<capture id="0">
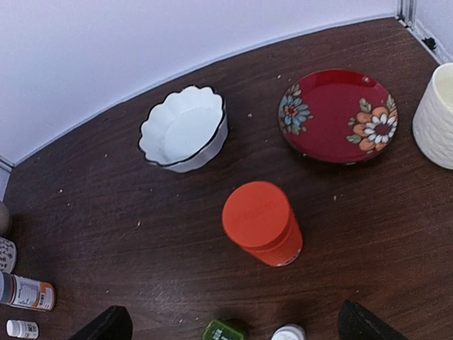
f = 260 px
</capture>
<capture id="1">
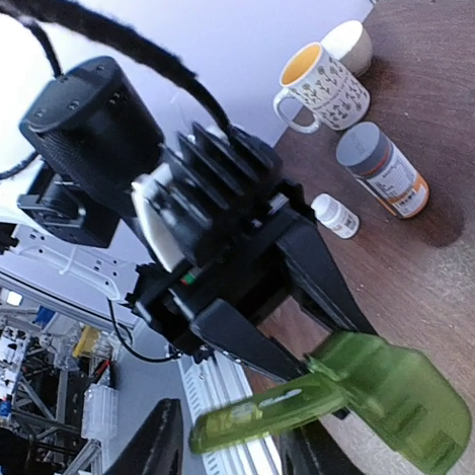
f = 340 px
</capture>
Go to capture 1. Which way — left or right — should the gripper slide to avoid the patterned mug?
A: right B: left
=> B
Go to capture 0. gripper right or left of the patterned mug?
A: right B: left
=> B
